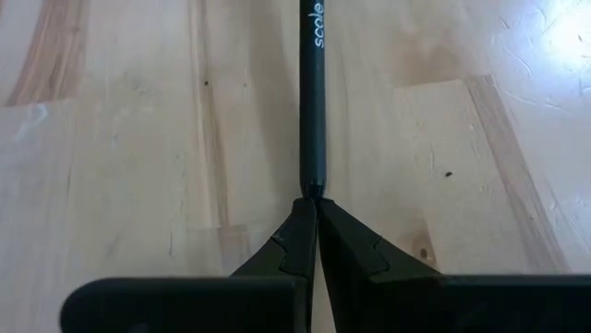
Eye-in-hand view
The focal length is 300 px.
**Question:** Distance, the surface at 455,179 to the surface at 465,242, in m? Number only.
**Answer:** 0.023

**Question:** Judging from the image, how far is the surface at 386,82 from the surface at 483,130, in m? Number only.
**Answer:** 0.043

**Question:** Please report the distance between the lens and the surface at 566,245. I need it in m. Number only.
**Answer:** 0.105

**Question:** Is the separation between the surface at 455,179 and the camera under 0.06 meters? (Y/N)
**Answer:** N

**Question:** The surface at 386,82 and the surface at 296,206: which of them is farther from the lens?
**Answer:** surface at 386,82

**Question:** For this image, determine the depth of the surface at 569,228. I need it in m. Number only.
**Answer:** 0.107

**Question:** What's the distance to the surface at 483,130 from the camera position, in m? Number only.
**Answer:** 0.118

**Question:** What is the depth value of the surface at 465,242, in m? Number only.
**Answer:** 0.106

